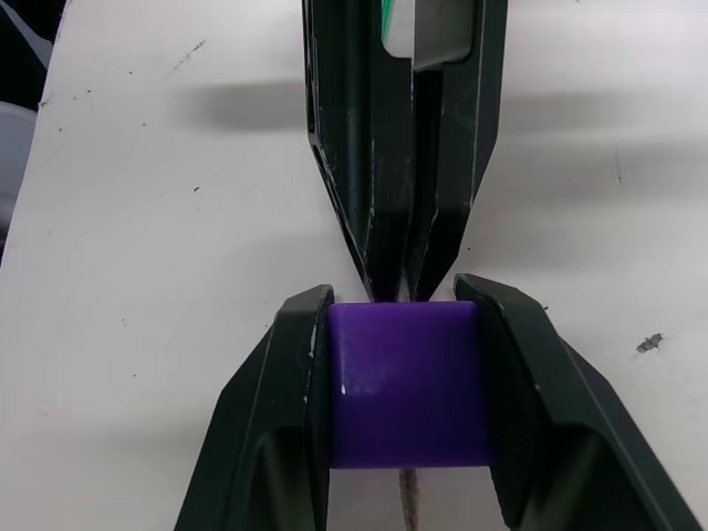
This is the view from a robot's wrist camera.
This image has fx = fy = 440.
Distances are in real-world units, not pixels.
measured distance pixel (x=451, y=405) to pixel (x=73, y=87)	13.8cm
more distant: pixel (x=426, y=414) or pixel (x=169, y=183)	pixel (x=169, y=183)
pixel (x=375, y=292) depth estimate	9.2cm
